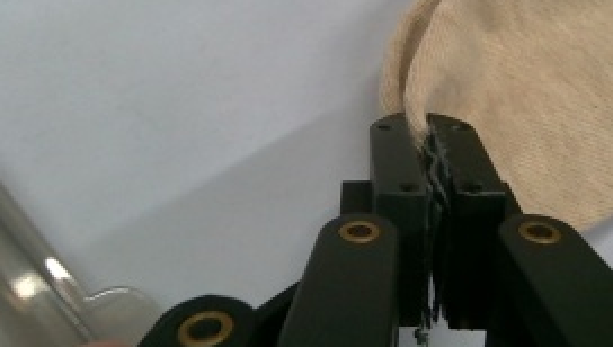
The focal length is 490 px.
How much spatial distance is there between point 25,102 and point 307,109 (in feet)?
0.200

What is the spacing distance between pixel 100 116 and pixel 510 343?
0.095 m

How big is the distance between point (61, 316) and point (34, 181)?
28 millimetres

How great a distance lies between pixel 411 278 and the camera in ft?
0.257

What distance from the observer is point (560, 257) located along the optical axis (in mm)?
62

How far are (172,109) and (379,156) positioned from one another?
54mm

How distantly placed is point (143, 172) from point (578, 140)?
0.344 feet

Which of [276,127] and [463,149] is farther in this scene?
[276,127]

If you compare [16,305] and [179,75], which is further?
[179,75]

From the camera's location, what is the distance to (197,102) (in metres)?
0.119

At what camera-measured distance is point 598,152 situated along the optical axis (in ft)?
0.388

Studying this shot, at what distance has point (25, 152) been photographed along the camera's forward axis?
0.356 feet

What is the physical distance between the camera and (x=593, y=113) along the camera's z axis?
12.0 centimetres

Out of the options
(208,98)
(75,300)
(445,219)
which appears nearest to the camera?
(445,219)

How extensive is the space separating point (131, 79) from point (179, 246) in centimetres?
4.1

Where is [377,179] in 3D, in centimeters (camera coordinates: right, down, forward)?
(1.2, 0.1, 8.0)

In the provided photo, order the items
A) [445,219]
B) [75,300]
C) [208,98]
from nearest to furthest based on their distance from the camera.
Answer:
[445,219]
[75,300]
[208,98]

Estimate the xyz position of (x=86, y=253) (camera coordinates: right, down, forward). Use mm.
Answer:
(-43, 16, 103)

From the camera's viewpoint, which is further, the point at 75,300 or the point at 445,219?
the point at 75,300

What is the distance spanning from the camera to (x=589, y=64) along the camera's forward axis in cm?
12.4

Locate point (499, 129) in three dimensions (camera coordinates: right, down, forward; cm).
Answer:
(4.7, -1.1, 11.5)

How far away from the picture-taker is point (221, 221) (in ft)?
0.361

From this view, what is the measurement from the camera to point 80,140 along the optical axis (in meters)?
0.111
